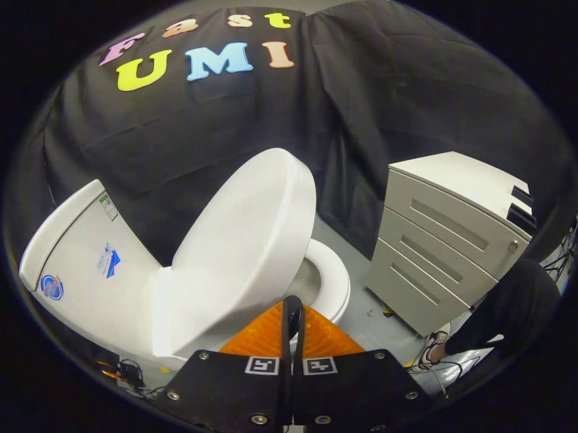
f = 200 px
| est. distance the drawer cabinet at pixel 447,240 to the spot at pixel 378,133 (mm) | 749 |
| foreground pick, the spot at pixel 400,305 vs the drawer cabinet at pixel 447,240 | drawer cabinet at pixel 447,240 |
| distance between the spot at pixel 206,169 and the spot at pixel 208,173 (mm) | 26 |
